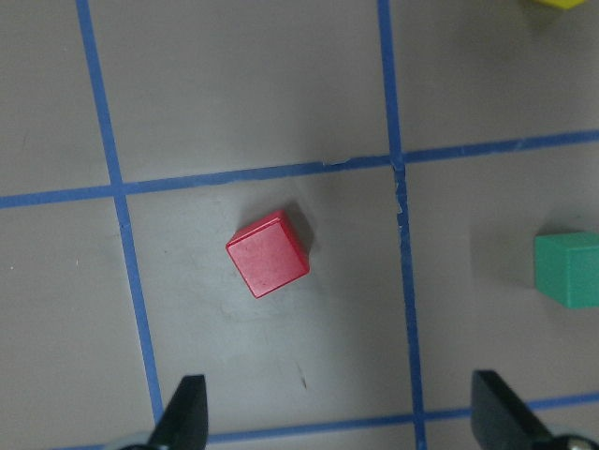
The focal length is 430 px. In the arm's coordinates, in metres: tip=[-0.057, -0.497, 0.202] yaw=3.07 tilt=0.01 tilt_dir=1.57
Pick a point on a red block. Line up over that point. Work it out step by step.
Red block: pixel (269, 257)
Going straight down, the gripper lands at: (317, 260)
Gap right in the image ≈ -0.038 m
Gap up in the image ≈ 0.014 m
Image right, in the arm's axes = (cos(yaw), sin(yaw)) = (cos(3.07), sin(3.07)) = (-0.997, 0.072)
Image up, in the arm's axes = (-sin(yaw), cos(yaw)) = (-0.072, -0.997)
Move = gap right × image right + gap up × image up = -0.038 × (-0.997, 0.072) + 0.014 × (-0.072, -0.997) = (0.037, -0.017) m
Target = tip + move = (-0.057, -0.497) + (0.037, -0.017) = (-0.020, -0.514) m
Length of the move = √(0.037² + (-0.017)²) = 0.041 m
Lined up to begin with (within 0.02 m)? 0.041 ≥ 0.02, so no
